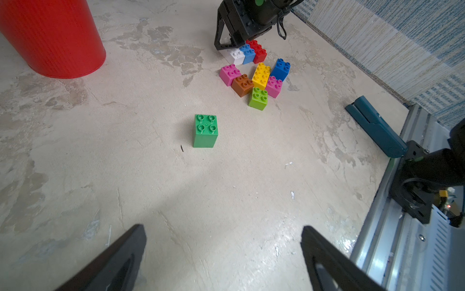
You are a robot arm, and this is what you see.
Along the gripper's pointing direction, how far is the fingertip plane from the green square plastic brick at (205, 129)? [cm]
It's 15 centimeters.
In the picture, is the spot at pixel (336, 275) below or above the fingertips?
In the picture, the spot at pixel (336, 275) is below the fingertips.
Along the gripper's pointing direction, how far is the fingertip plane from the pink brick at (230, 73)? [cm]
It's 28 centimeters.
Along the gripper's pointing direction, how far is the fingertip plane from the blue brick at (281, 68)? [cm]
It's 31 centimeters.
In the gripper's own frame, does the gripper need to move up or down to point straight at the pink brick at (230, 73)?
Move up.
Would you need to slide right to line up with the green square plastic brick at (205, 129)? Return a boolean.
False
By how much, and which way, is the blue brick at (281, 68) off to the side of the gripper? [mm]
Probably 118 millimeters to the right.
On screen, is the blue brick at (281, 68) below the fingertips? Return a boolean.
False.
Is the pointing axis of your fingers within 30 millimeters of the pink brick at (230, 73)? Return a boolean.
False
